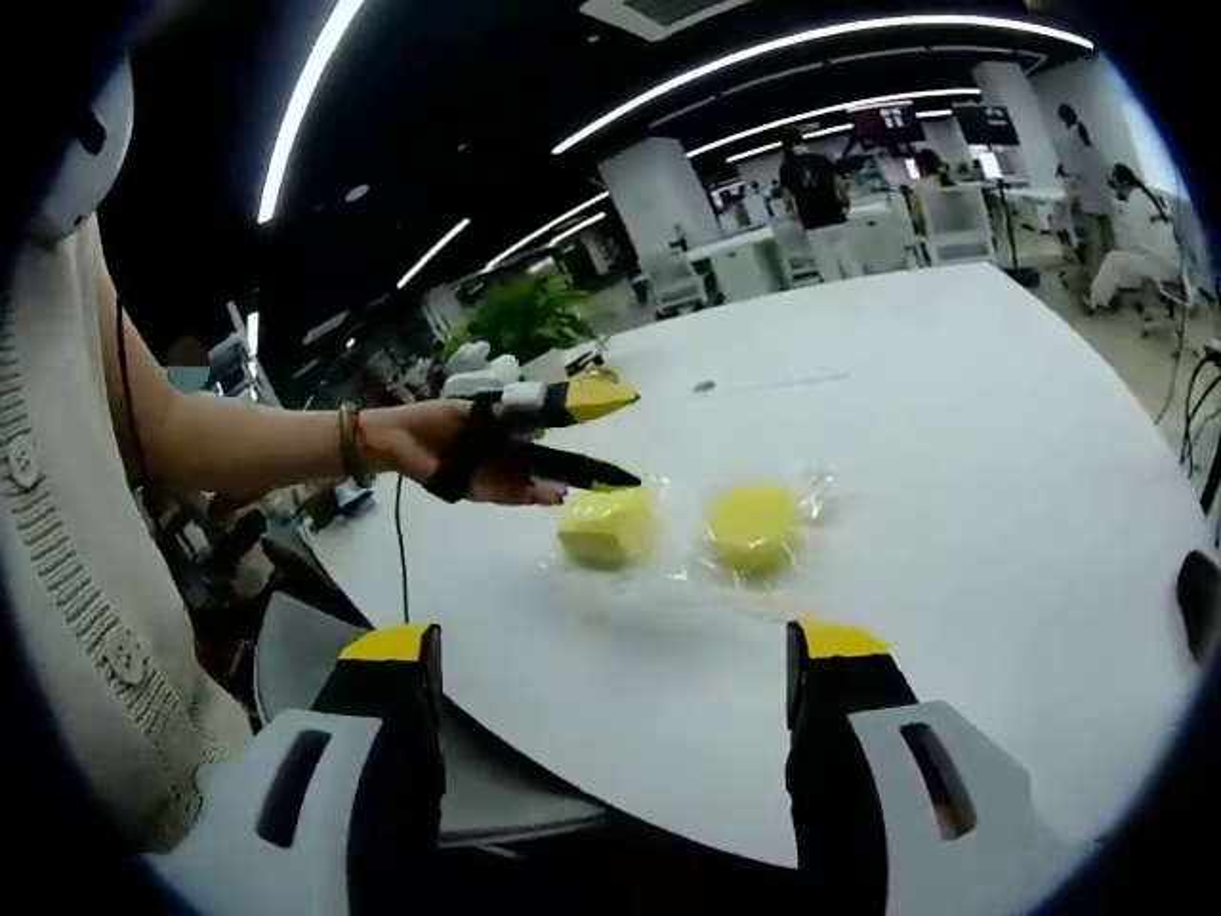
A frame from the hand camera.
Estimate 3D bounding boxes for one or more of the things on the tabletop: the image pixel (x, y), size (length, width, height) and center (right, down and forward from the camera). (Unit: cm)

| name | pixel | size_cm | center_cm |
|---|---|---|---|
| yellow wrapped block | [752, 529] | [8.0, 6.7, 3.8] | [12.6, 6.6, 33.0] |

